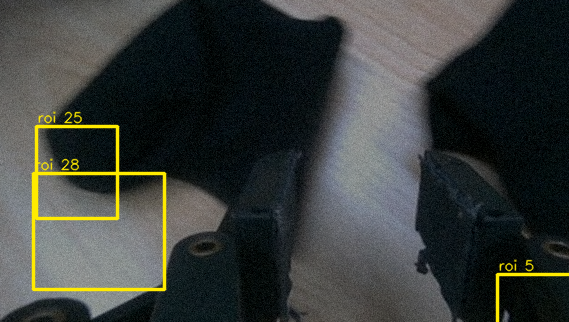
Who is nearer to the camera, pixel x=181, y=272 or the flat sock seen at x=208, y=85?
pixel x=181, y=272
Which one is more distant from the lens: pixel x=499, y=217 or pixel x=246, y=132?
pixel x=246, y=132
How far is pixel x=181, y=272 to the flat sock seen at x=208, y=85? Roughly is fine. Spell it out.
twelve centimetres
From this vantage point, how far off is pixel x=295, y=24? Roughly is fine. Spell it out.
eighteen centimetres
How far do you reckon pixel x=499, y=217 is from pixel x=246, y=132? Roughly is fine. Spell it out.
eleven centimetres
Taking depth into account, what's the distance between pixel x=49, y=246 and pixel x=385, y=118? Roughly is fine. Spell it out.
fourteen centimetres
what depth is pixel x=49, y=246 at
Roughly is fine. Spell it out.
fifteen centimetres
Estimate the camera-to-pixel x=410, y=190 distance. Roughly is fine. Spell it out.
fifteen centimetres
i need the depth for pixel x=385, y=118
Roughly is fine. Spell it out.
sixteen centimetres
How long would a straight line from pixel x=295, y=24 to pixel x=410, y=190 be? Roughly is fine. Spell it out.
nine centimetres
